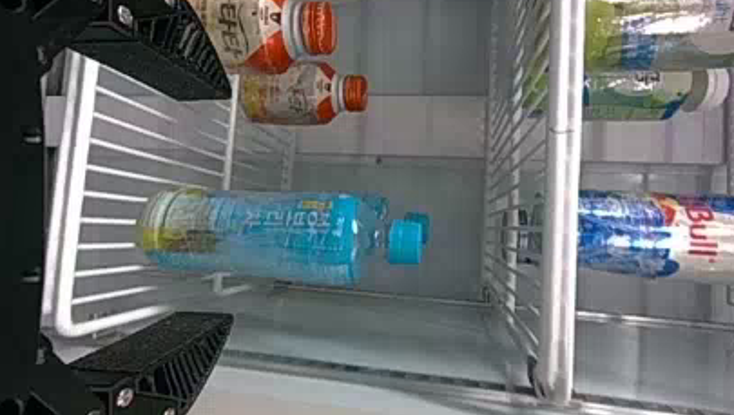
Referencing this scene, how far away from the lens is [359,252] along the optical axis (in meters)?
0.27

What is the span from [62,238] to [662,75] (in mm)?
466

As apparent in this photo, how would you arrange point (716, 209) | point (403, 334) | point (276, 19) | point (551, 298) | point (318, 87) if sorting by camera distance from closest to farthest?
point (551, 298)
point (716, 209)
point (276, 19)
point (403, 334)
point (318, 87)

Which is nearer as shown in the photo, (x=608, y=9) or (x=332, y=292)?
(x=608, y=9)

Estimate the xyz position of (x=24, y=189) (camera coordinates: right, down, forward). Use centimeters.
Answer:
(-7.2, -0.4, 8.3)

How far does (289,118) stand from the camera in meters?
0.42

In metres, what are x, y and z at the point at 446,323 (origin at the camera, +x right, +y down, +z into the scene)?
(0.078, 0.114, 0.385)

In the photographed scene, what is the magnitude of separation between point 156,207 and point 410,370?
0.21 meters

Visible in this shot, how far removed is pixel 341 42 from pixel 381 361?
47.0cm

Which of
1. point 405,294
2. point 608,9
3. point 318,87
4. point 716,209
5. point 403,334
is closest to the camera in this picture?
point 716,209

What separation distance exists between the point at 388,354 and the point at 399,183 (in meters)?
0.30

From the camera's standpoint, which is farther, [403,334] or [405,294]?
[405,294]

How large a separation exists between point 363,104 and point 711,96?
12.42 inches

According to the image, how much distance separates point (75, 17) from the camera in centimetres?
10.0

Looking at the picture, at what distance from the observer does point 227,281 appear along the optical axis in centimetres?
44.7

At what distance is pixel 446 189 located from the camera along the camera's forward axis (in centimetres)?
53.6

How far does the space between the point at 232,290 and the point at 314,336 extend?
147mm

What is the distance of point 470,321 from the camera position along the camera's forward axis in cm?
39.6

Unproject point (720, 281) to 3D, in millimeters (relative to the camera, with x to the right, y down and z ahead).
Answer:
(200, 42, 218)

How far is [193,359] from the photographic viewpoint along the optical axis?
14.8 cm

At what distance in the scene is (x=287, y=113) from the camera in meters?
0.41

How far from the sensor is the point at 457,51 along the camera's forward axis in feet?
1.78
